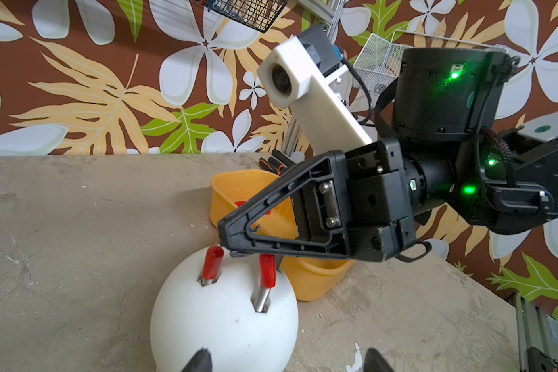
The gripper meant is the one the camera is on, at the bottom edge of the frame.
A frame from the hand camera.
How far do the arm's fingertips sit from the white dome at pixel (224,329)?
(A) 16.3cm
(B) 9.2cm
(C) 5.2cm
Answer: (B) 9.2cm
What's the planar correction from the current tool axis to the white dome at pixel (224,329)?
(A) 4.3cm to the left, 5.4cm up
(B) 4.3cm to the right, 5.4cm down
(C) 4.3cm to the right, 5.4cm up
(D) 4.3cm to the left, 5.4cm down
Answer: (D) 4.3cm to the left, 5.4cm down
